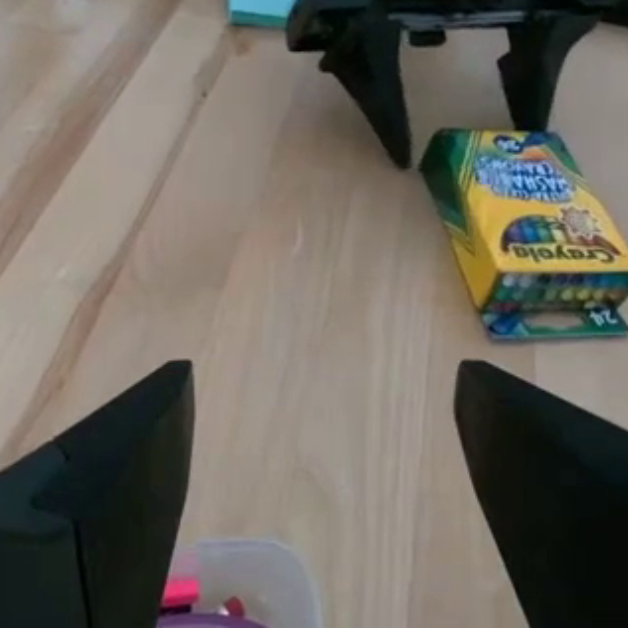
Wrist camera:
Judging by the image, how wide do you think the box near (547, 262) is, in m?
around 0.075 meters
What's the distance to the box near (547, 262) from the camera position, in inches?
around 10.9 inches
